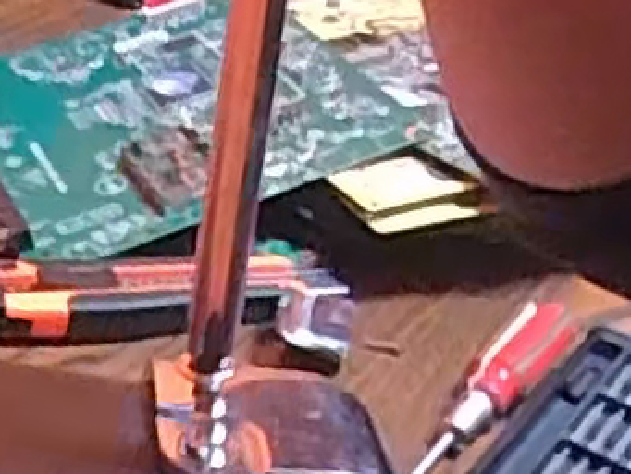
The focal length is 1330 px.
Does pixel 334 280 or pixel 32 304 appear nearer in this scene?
pixel 32 304

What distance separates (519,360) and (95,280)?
0.163 meters

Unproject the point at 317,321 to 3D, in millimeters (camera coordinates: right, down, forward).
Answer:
(0, 33, 526)

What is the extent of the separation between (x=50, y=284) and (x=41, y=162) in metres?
0.108

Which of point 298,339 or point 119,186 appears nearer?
point 298,339

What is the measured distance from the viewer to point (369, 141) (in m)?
0.587

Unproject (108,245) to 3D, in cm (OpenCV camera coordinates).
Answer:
(-8.5, 0.3, 54.2)

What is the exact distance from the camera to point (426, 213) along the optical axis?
0.548m

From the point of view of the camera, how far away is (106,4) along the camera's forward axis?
31.56 inches

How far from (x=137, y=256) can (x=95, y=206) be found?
0.134ft

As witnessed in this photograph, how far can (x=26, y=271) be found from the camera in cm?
50.5

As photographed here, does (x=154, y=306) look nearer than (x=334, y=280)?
Yes

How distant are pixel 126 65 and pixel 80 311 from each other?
0.203m

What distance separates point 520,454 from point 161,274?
0.504 feet

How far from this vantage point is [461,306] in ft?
1.869

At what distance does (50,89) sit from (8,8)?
0.143 m

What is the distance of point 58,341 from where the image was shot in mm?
493

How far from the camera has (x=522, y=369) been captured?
19.82 inches

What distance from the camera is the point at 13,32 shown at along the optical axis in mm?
766

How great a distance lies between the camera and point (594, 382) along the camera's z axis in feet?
1.681

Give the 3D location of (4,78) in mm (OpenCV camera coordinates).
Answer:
(-156, -80, 659)
